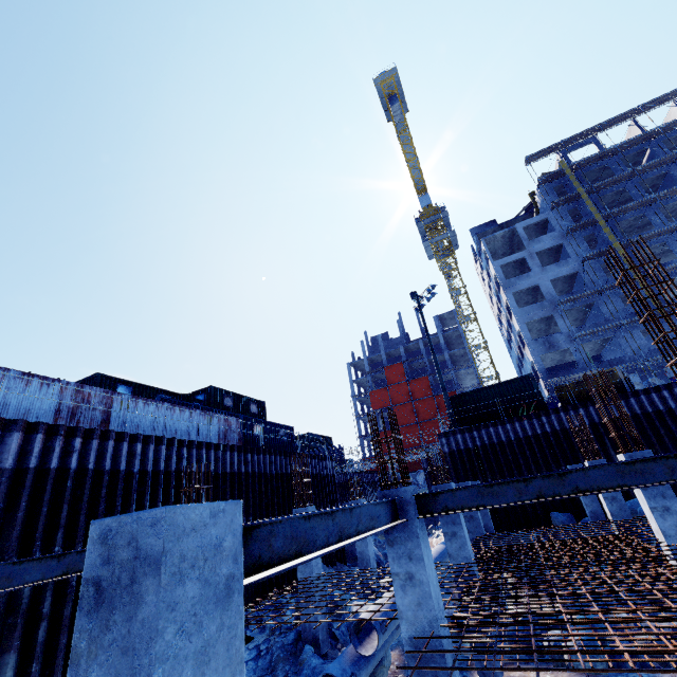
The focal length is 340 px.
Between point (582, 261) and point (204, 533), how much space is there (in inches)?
1776

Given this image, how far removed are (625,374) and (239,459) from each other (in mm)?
23056

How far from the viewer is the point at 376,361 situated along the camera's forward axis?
2911 inches

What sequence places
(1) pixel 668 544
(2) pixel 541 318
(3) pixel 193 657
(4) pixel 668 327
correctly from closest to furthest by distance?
(3) pixel 193 657 < (1) pixel 668 544 < (4) pixel 668 327 < (2) pixel 541 318

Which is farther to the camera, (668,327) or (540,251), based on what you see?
(540,251)

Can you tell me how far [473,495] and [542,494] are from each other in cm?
103

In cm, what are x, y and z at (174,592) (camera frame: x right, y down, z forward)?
(-82, 127, 169)

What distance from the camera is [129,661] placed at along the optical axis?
5.14ft

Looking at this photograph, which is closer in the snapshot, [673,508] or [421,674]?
[421,674]

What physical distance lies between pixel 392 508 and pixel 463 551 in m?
5.44

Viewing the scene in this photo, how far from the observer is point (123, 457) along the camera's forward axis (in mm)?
11281

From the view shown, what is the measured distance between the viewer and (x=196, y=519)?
1930mm

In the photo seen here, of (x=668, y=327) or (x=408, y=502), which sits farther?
(x=668, y=327)

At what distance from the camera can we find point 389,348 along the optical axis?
74438 millimetres

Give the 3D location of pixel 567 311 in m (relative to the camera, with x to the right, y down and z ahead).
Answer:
(25.56, -3.01, 37.78)

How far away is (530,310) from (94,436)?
4026 centimetres

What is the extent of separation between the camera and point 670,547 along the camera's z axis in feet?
25.5

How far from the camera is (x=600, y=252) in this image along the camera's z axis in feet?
117

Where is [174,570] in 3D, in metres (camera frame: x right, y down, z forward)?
(-0.84, 1.18, 1.72)

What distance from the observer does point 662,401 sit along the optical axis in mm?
18312

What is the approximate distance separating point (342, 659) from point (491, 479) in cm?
1592

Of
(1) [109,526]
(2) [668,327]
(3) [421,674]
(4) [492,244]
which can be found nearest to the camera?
(1) [109,526]

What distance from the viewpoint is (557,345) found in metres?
35.4
